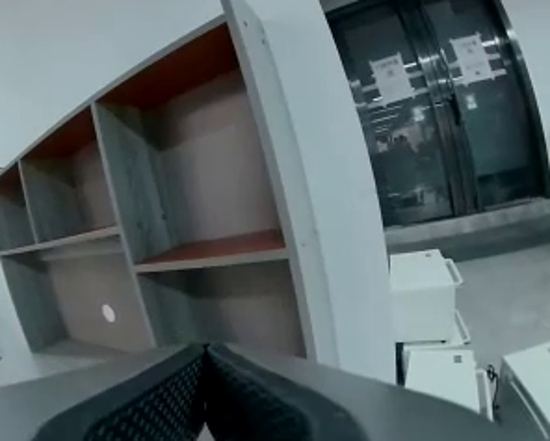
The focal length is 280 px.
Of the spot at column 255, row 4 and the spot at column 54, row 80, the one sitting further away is the spot at column 54, row 80.
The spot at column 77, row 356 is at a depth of 0.601 m.
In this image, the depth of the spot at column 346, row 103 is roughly 0.371 m.
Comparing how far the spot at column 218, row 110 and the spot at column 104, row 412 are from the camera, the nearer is the spot at column 104, row 412.
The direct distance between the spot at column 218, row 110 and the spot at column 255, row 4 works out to 0.180 m.
